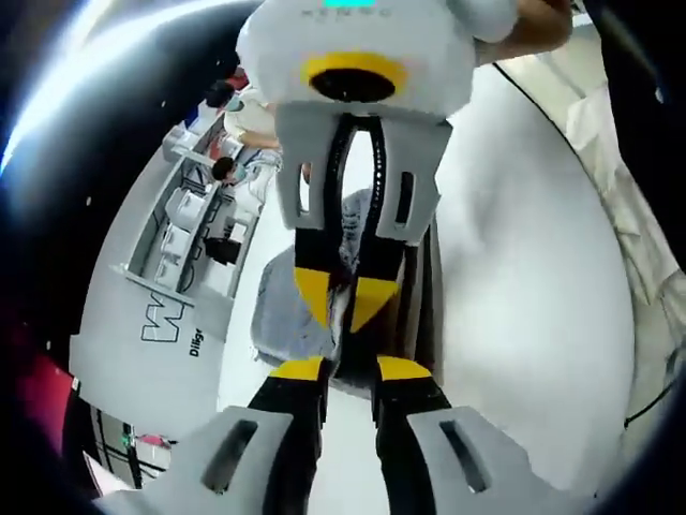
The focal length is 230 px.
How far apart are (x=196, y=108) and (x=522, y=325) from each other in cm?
463.4

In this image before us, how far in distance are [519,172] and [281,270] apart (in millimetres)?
334

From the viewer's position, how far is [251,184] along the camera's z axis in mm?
1483

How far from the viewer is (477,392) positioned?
9.3cm

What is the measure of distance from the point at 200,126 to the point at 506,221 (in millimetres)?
3437

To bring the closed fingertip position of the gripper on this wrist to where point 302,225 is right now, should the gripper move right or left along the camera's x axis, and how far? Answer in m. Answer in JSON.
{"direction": "left", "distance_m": 0.020}

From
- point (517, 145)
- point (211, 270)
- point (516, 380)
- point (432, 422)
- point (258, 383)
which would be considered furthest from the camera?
point (211, 270)

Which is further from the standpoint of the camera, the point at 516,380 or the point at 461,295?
the point at 461,295

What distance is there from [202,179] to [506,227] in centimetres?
342.0

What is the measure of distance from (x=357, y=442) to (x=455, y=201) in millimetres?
207

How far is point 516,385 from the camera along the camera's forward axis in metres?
0.076

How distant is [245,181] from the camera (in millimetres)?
1494

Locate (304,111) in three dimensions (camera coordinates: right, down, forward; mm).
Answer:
(-19, -65, 84)

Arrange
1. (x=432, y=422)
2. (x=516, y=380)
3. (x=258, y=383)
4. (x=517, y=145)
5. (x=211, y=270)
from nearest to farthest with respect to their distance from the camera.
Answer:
1. (x=432, y=422)
2. (x=516, y=380)
3. (x=517, y=145)
4. (x=258, y=383)
5. (x=211, y=270)

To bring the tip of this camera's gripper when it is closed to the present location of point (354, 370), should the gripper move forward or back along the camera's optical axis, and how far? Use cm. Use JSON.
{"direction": "forward", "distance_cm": 2.9}

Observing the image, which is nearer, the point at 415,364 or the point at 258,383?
the point at 415,364

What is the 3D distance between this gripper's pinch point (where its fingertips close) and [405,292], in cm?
5.5

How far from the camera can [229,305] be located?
164.7cm

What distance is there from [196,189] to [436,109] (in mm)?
3321

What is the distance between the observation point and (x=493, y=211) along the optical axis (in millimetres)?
123

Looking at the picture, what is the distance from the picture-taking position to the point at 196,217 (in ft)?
6.189

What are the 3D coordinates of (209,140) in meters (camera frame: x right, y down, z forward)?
(-1.956, -1.671, 2.484)

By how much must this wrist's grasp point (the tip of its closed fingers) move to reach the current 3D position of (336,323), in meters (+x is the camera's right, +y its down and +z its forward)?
(-0.004, -0.011, 0.008)

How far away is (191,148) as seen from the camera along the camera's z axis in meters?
2.040

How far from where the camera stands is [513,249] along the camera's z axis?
0.105 m

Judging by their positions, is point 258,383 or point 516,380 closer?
point 516,380

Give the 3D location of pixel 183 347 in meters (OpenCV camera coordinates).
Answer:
(-1.856, 1.015, 1.946)
